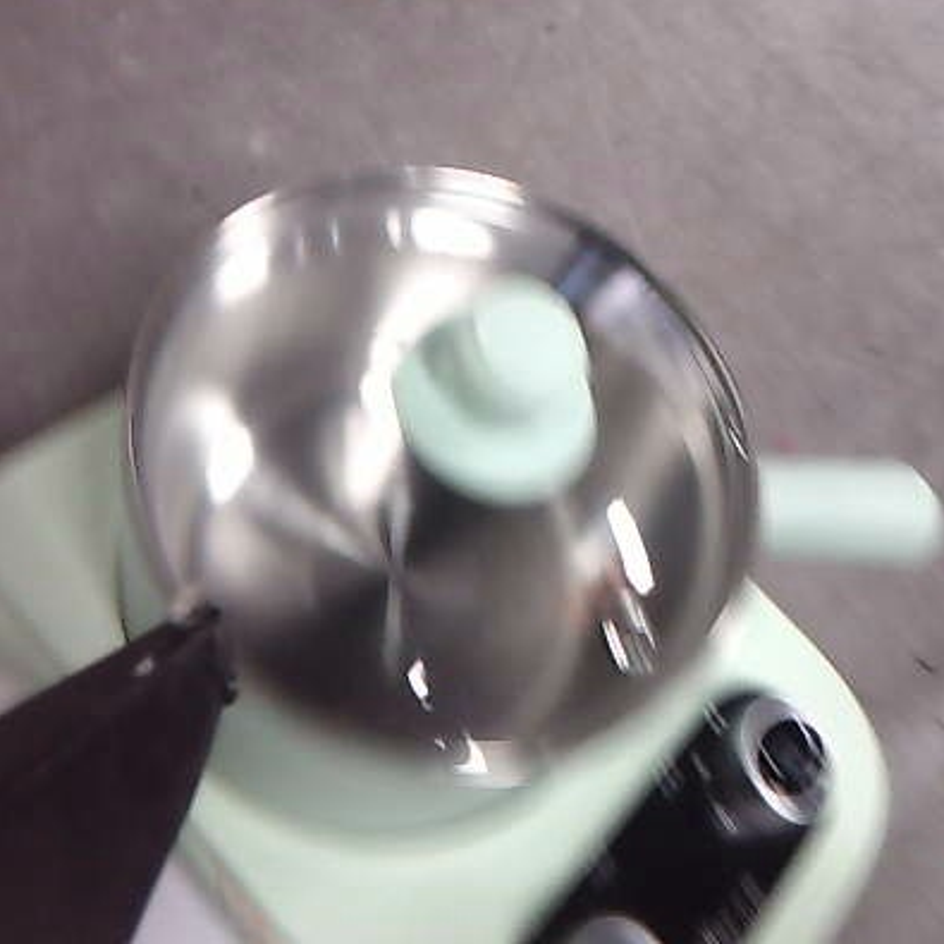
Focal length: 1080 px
For alignment with the mint knob near (495,393), would you move the gripper left or right?
left
how far from the lid near (440,469) are the gripper tips right now
5.1 inches
What forward advance puts the fingertips level with the mint knob near (495,393)?
4.6 inches
